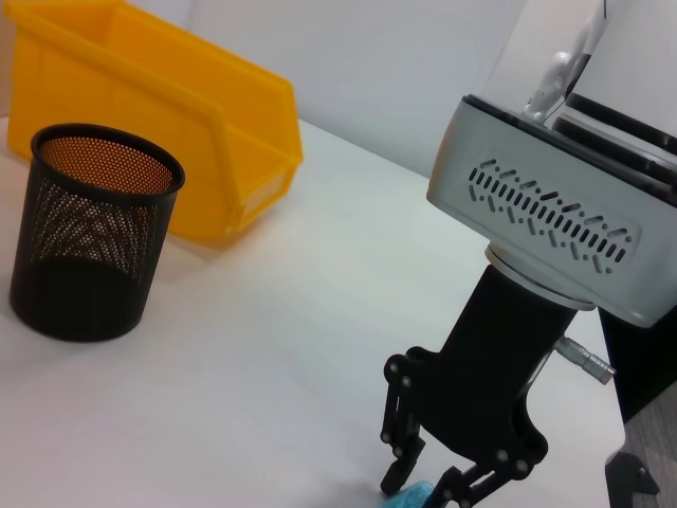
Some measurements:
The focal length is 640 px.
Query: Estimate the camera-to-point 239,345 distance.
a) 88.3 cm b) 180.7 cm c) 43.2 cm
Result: c
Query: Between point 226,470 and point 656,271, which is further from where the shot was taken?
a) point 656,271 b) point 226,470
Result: b
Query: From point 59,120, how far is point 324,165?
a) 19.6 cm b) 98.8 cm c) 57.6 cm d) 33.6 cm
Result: d
